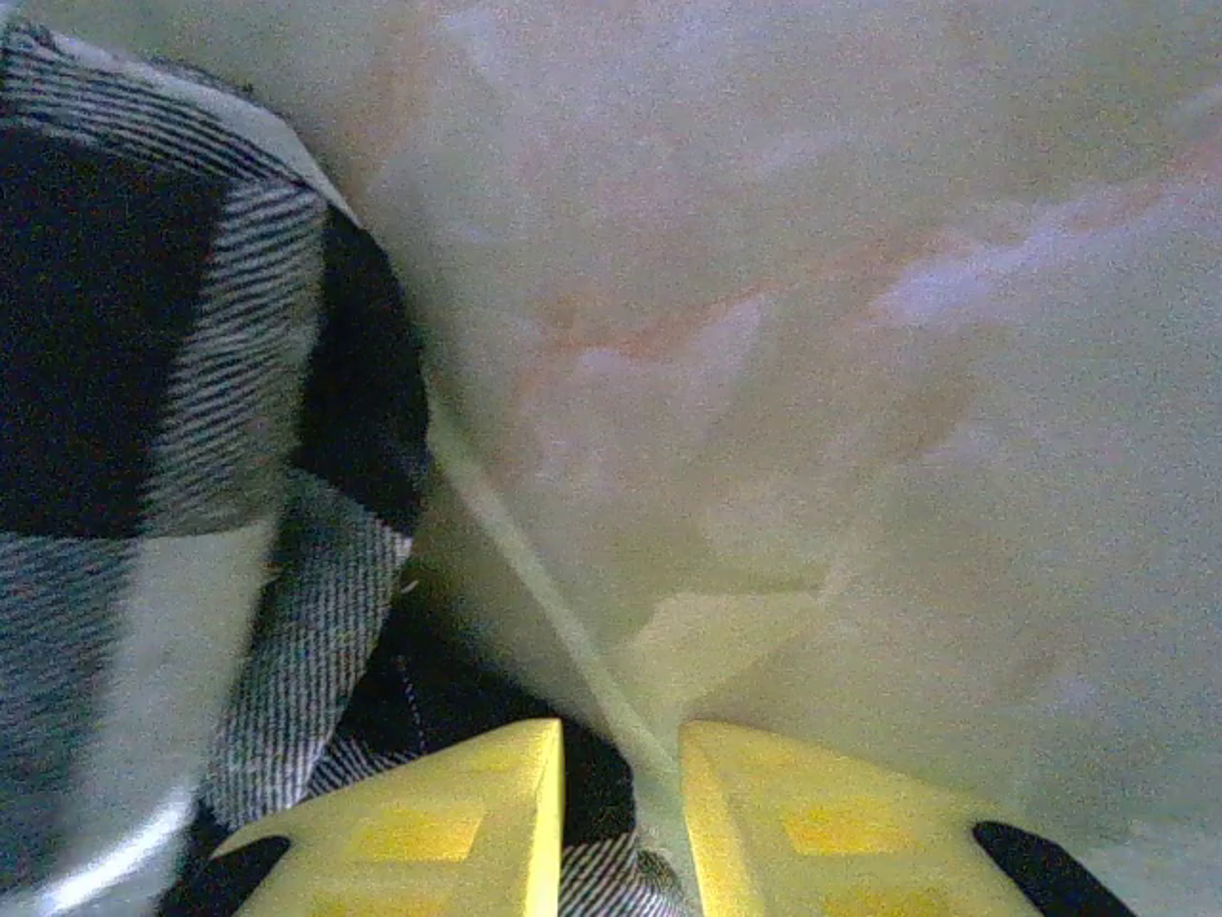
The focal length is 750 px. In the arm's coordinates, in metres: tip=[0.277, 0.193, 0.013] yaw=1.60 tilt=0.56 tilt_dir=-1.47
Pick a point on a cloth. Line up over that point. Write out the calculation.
Cloth: pixel (214, 411)
Where the gripper would land: (640, 737)
Offset right in the picture ≈ -0.033 m
Offset up in the picture ≈ 0.048 m
Picture right, in the arm's axes = (cos(yaw), sin(yaw)) = (cos(1.60), sin(1.60)) = (-0.029, 1.000)
Picture up, in the arm's axes = (-sin(yaw), cos(yaw)) = (-1.000, -0.029)
Move = offset right × picture right + offset up × picture up = -0.033 × (-0.029, 1.000) + 0.048 × (-1.000, -0.029) = (-0.047, -0.034) m
Target = tip + move = (0.277, 0.193) + (-0.047, -0.034) = (0.230, 0.159) m
Distance to move = √((-0.047)² + (-0.034)²) = 0.058 m
Lined up before moving (within 0.02 m)? 0.058 ≥ 0.02, so no
